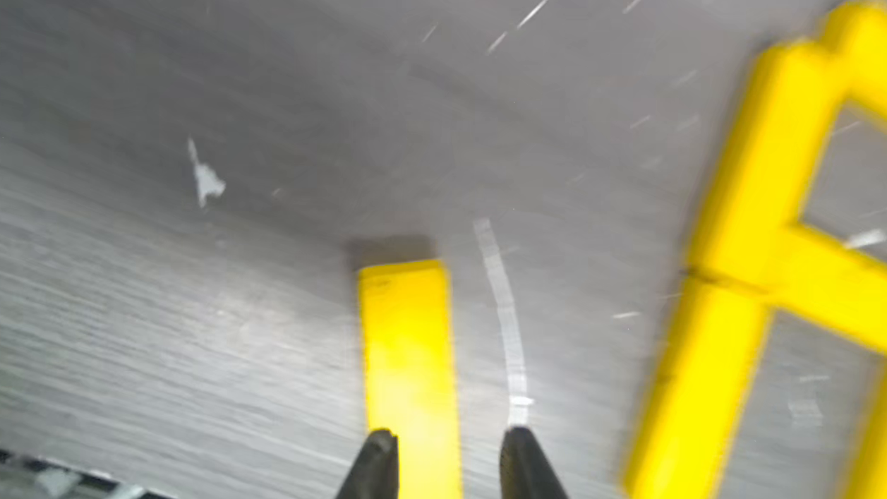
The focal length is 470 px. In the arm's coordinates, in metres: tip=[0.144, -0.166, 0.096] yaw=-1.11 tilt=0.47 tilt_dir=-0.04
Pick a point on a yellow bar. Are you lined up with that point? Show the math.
Yellow bar: pixel (403, 291)
Going straight down, the gripper lands at: (398, 350)
Gap right in the image ~ 0.002 m
Gap up in the image ~ 0.017 m
Image right, in the arm's axes = (cos(yaw), sin(yaw)) = (cos(-1.11), sin(-1.11)) = (0.445, -0.896)
Image up, in the arm's axes = (-sin(yaw), cos(yaw)) = (0.896, 0.445)
Move = gap right * image right + gap up * image up = 0.002 * (0.445, -0.896) + 0.017 * (0.896, 0.445) = (0.016, 0.006) m
Target = tip + move = (0.144, -0.166) + (0.016, 0.006) = (0.160, -0.160) m
Length of the move = sqrt(0.016**2 + 0.006**2) = 0.017 m
Lined up (within 0.02 m)? 0.017 < 0.02, so yes
